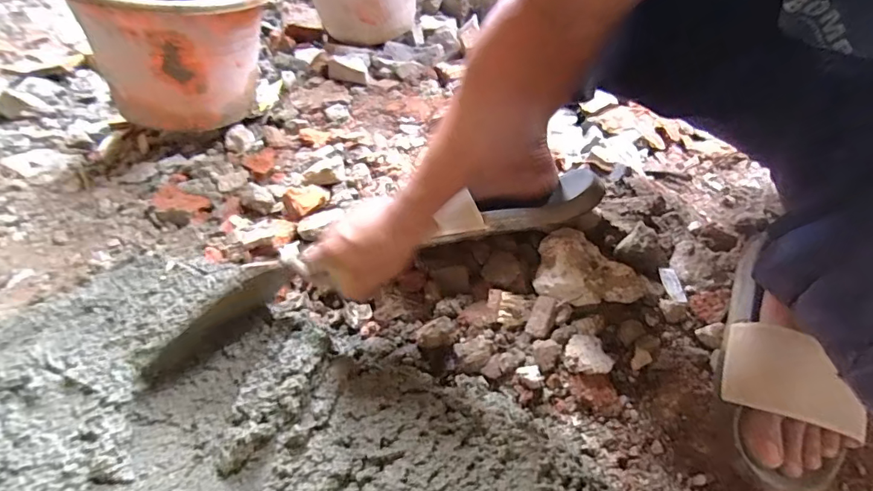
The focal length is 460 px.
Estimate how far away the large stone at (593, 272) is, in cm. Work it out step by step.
Endpoints: (539, 253), (648, 289)
Actual span ≈ 12.7 cm
Span in the image = √((648 − 539)² + (289 − 253)²) = 115 px
Depth = focal length × actual span / span in the image = 460 × 12.7 / 115 = 50.8 cm
